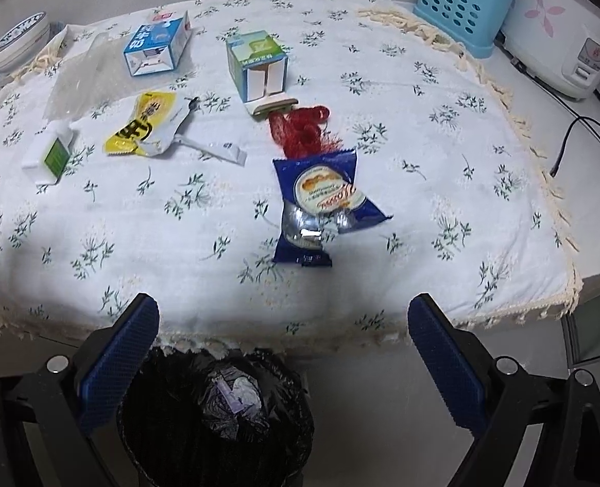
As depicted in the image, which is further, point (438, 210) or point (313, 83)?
point (313, 83)

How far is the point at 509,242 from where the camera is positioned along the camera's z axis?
0.253 meters

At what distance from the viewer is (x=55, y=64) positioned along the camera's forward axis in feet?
1.164

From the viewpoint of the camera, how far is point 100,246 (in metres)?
0.242

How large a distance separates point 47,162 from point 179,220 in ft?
0.557

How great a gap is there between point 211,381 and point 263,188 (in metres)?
0.505

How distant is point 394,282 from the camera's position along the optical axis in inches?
9.32

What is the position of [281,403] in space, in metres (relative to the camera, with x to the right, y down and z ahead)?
(-0.026, 0.256, 0.460)

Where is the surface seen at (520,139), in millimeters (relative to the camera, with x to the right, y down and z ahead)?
(276, -120, 309)

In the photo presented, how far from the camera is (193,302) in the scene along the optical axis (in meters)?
0.224

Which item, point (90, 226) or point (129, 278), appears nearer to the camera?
point (129, 278)

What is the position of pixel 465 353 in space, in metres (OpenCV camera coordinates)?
(0.046, 0.031, 0.076)

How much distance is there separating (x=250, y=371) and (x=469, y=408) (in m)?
0.619

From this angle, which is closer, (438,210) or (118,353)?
(118,353)

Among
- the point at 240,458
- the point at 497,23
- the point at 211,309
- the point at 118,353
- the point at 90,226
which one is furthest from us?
the point at 240,458

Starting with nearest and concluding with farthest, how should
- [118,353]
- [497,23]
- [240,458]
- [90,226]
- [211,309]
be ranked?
1. [118,353]
2. [211,309]
3. [90,226]
4. [497,23]
5. [240,458]

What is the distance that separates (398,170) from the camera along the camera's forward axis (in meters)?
0.283

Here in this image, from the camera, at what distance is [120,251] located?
0.241 meters

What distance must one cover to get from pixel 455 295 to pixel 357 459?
0.925 m

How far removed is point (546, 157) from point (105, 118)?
55.5cm

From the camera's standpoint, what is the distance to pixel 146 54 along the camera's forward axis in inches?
11.99

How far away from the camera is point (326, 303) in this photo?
230 mm

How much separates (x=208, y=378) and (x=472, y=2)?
32.86 inches
